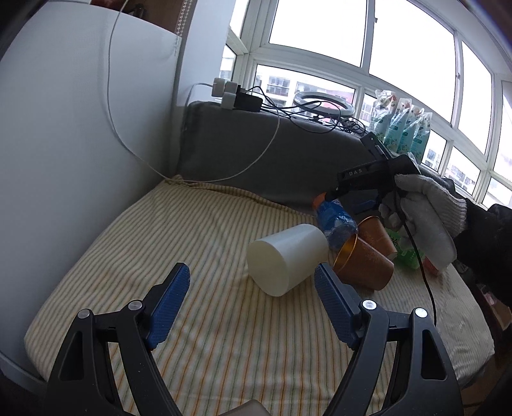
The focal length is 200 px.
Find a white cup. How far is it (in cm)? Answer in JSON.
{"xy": [281, 259], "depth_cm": 20.6}
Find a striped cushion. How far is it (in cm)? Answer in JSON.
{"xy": [237, 344], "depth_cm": 17.0}
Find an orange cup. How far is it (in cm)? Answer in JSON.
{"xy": [358, 265], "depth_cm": 24.3}
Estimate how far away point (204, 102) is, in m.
0.429
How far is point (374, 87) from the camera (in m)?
0.878
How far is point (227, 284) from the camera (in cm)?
24.0
